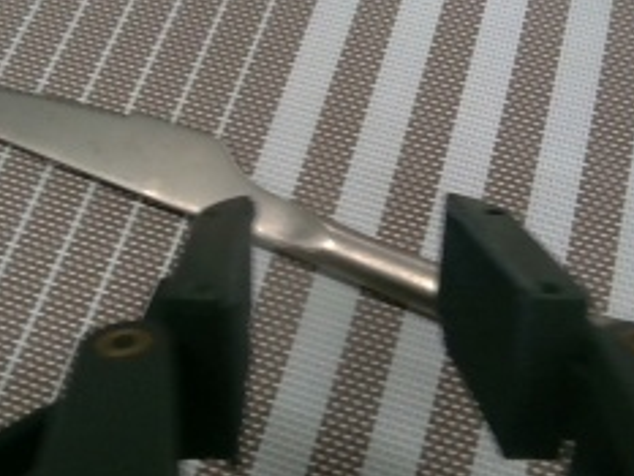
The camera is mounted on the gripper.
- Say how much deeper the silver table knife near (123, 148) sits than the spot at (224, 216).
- 5.5cm
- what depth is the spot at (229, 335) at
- 7.2cm
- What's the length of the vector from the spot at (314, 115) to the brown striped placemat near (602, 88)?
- 7.7cm
